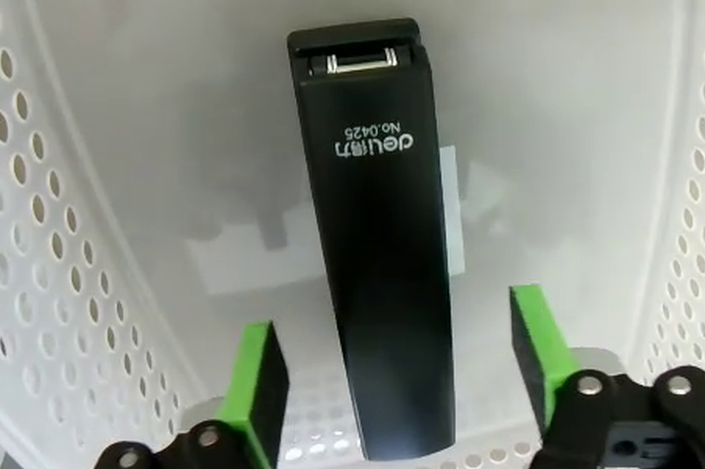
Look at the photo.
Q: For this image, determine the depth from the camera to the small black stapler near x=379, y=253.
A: The small black stapler near x=379, y=253 sits about 0.140 metres away.
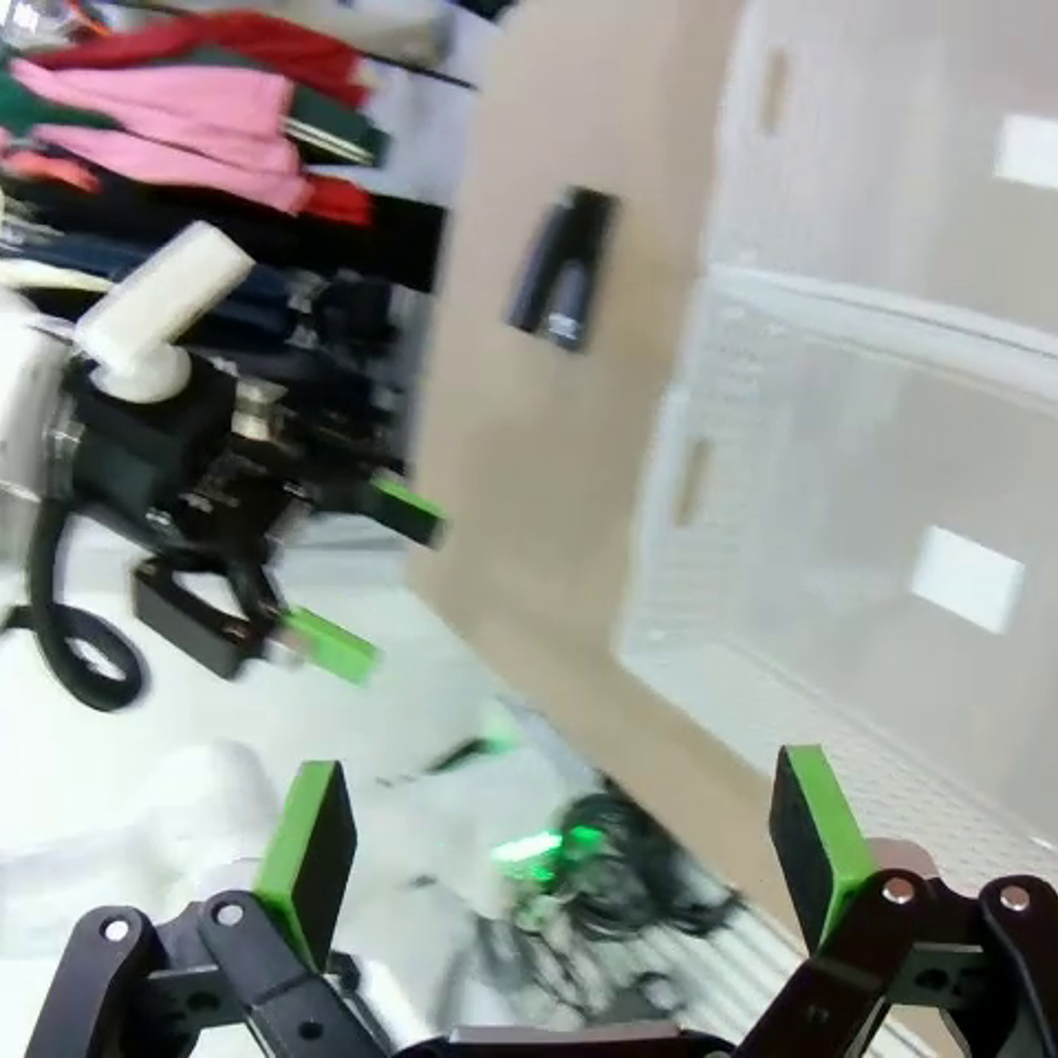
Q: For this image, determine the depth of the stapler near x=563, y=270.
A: The stapler near x=563, y=270 sits about 0.549 metres away.
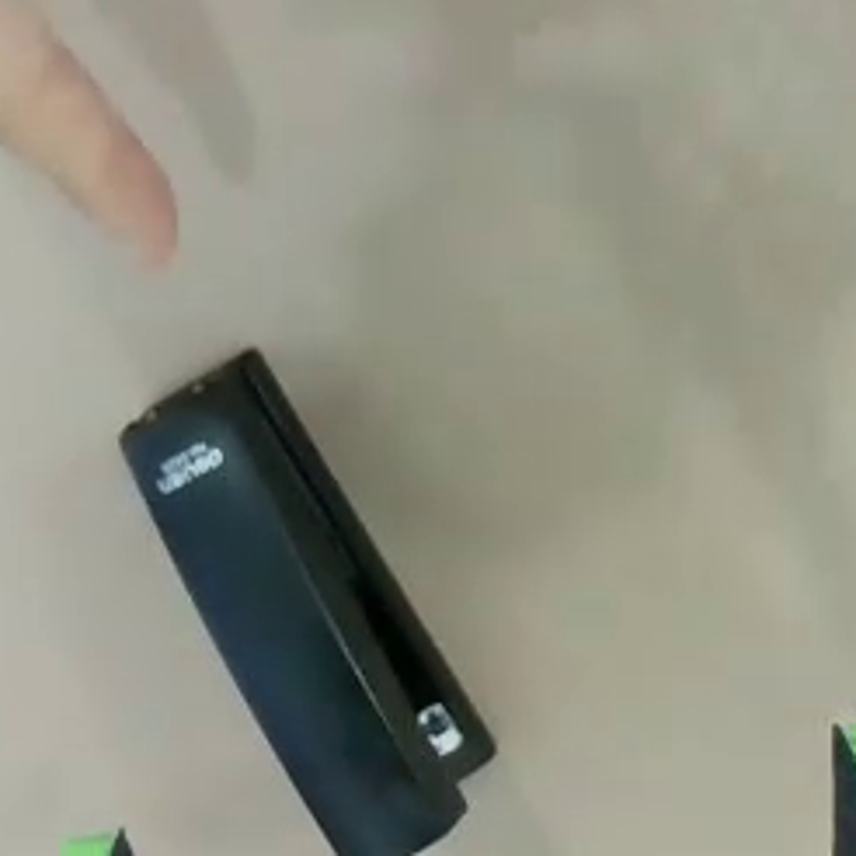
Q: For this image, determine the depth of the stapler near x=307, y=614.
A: The stapler near x=307, y=614 sits about 0.254 metres away.
